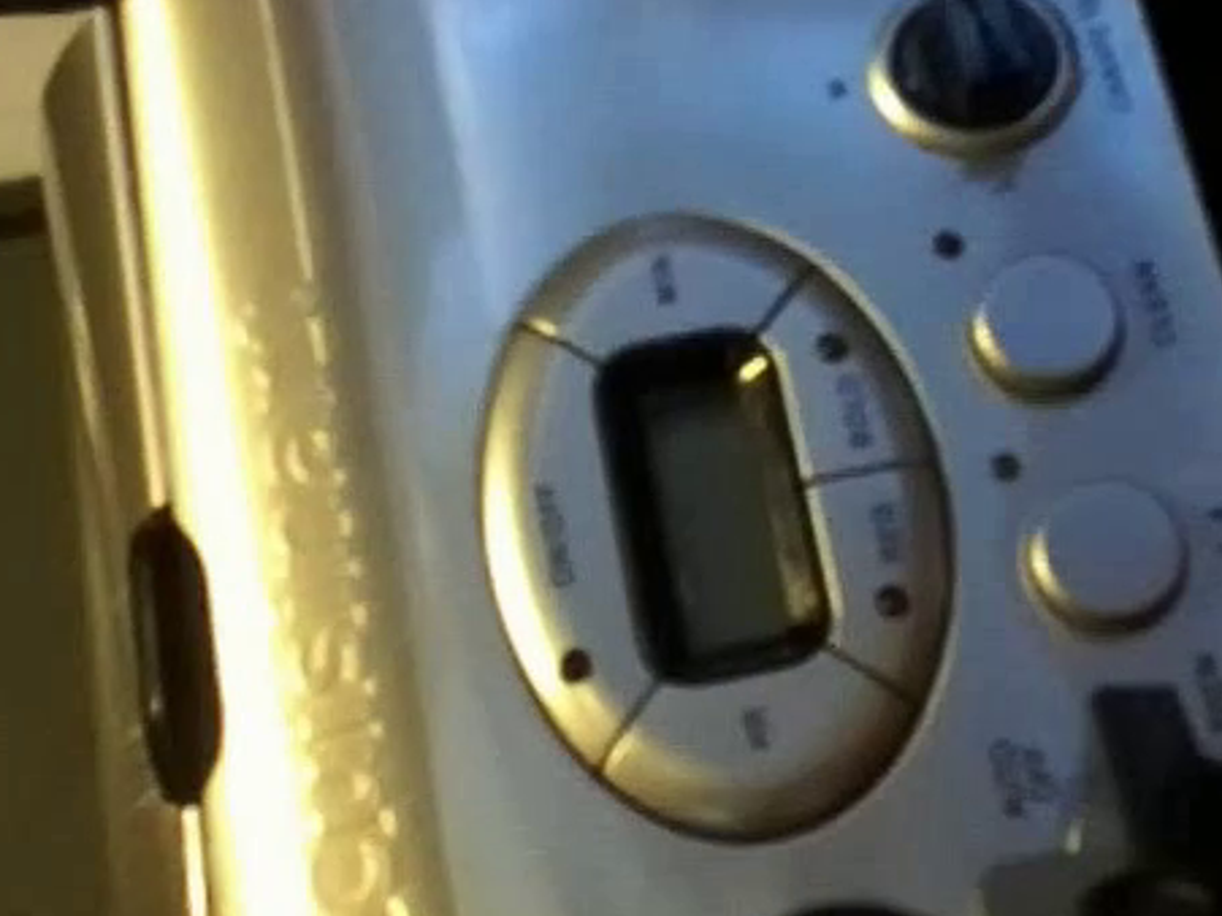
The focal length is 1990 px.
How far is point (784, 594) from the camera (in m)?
0.19
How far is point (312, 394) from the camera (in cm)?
20.1
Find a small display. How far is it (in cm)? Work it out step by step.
Location: (705, 491)
Edges: (678, 341), (744, 670)
Apparent size = sqrt((744 - 678)^2 + (670 - 341)^2) = 336 px
Actual size: about 3.4 cm
Depth = focal length * actual size / apparent size = 1990 * 3.4 / 336 = 20.1 cm
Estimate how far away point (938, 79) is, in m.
0.20
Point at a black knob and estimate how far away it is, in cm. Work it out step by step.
Location: (971, 58)
Edges: (918, 4), (1033, 119)
Apparent size = sqrt((1033 - 918)^2 + (119 - 4)^2) = 163 px
Actual size: about 1.7 cm
Depth = focal length * actual size / apparent size = 1990 * 1.7 / 163 = 20.8 cm
